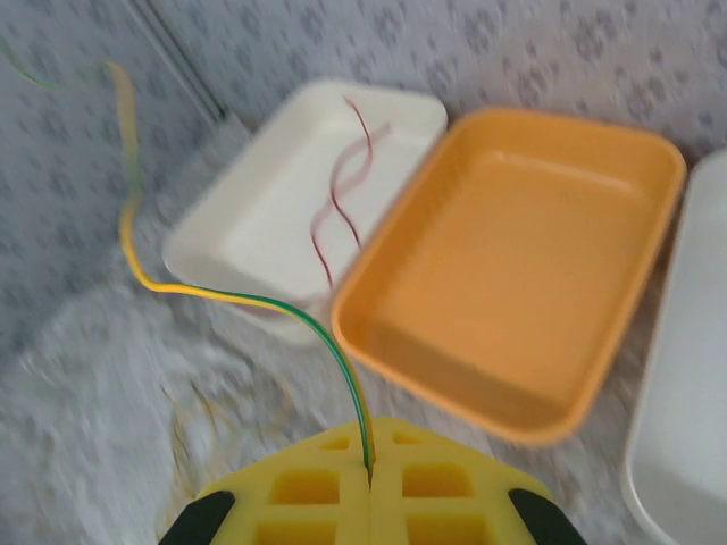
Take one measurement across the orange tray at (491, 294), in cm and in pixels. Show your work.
True size ≈ 25.4 cm
Edges: (401, 197), (631, 312)
Size in pixels = √((631 - 401)² + (312 - 197)²) = 257 px
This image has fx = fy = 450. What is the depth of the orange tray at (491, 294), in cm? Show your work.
Depth = focal length × true size / size in pixels = 450 × 25.4 / 257 = 44.5 cm
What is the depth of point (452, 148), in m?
0.54
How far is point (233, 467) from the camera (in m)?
0.47
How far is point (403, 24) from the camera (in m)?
0.52
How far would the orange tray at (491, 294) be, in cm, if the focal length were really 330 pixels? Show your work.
Depth = focal length × true size / size in pixels = 330 × 25.4 / 257 = 32.6 cm
